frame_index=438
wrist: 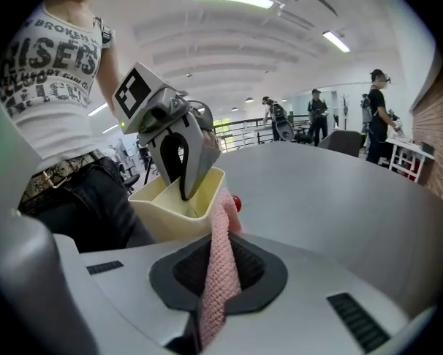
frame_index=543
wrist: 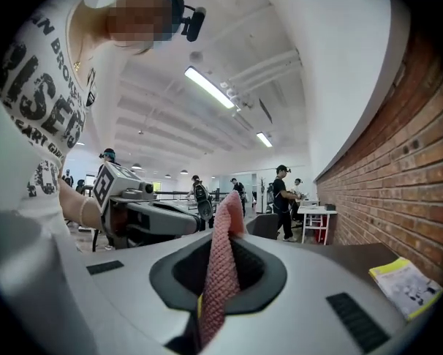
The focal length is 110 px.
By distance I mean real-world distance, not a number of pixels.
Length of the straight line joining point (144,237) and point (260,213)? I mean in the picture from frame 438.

24.9 centimetres

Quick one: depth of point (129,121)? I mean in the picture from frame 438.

11.4 centimetres

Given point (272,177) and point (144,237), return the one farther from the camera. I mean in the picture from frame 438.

Point (272,177)

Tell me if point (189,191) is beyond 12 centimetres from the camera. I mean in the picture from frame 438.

Yes

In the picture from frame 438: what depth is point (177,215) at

9.7 centimetres

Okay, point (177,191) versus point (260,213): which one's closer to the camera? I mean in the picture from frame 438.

Point (177,191)

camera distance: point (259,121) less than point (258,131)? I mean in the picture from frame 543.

Yes

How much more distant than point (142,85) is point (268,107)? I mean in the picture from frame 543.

73.8 centimetres

